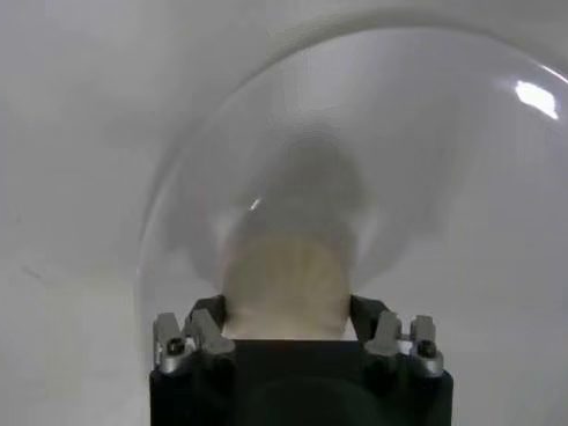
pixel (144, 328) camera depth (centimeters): 22.4
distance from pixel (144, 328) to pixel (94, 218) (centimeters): 7.7
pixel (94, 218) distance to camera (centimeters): 23.7
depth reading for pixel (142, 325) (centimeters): 22.4
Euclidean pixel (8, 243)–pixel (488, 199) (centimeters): 30.6
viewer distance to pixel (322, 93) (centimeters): 22.0
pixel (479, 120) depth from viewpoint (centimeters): 22.9
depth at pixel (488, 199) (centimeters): 23.9
